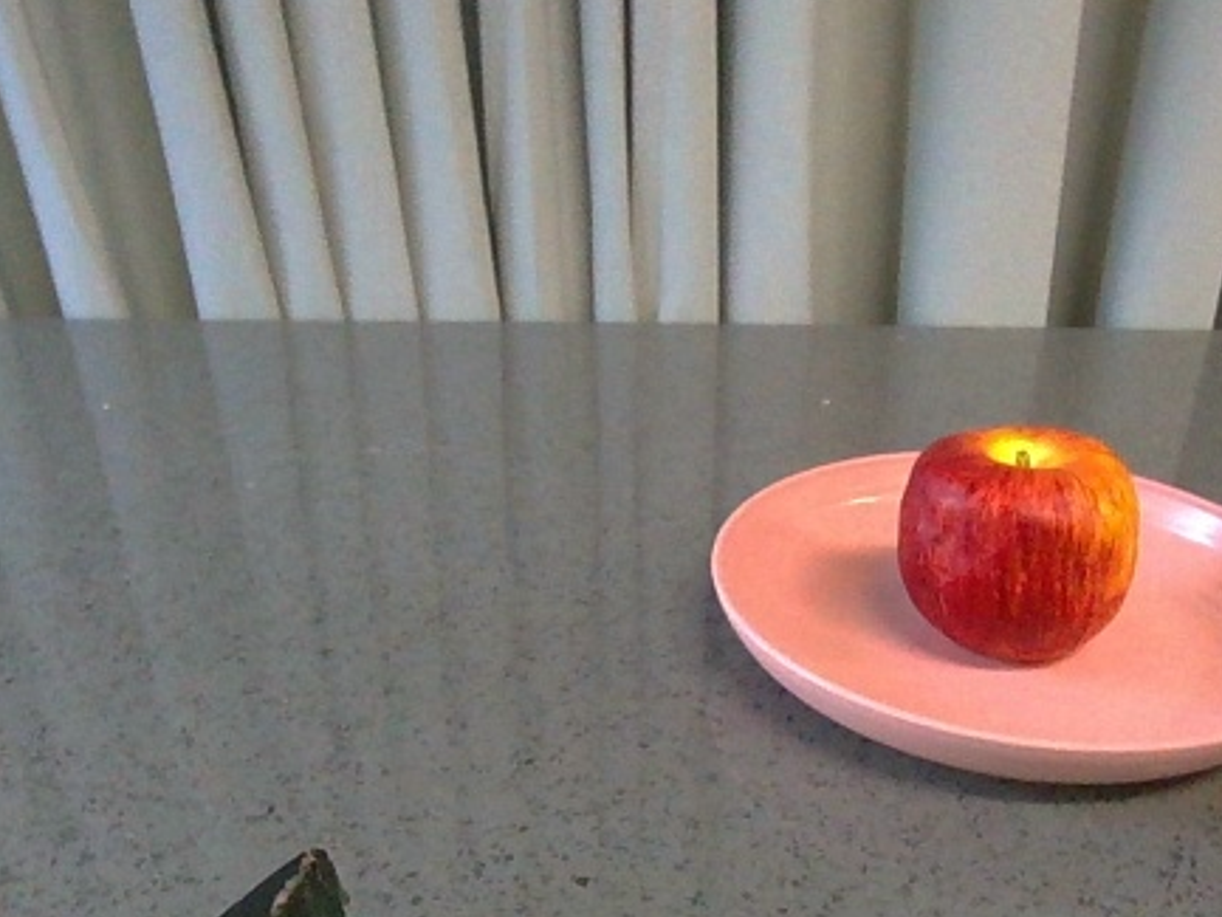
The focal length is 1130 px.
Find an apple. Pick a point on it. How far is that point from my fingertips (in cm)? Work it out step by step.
Where the fingertips would meet: at (792, 865), depth ≈ 10.2 cm
Apple: at (1017, 543), depth ≈ 31.3 cm
Ahead = object depth - fingertip depth = 31.3 - 10.2 = 21.1 cm
Right of the fingertips ≈ 8.1 cm
Down from the fingertips ≈ -4.5 cm
Distance = sqrt(ahead^2 + right^2 + down^2) = sqrt(21.1^2 + 8.1^2 + (-4.5)^2) = 23.0 cm
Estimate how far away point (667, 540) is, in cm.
43.8
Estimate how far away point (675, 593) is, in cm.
40.0
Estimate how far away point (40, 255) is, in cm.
72.1
